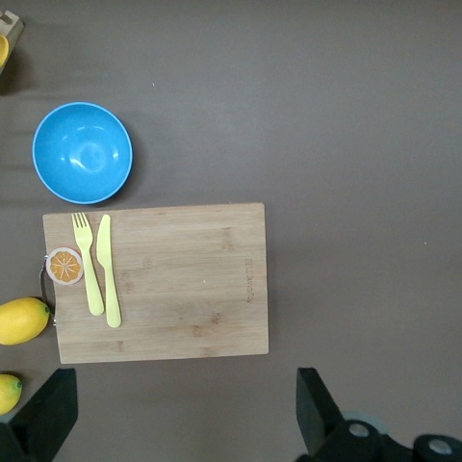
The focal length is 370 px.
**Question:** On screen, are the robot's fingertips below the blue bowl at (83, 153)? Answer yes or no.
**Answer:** Yes.

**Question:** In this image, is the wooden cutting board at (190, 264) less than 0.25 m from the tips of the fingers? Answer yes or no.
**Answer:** No.

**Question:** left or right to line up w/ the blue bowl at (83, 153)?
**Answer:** Left.

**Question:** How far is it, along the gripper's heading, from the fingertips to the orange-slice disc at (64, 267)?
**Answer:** 39.2 cm.

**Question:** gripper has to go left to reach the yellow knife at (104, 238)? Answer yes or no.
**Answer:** Yes.

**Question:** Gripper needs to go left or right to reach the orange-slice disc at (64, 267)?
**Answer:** Left.

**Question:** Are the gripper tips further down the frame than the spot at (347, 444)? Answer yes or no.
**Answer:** No.

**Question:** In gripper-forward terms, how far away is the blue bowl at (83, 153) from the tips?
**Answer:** 38.5 cm.

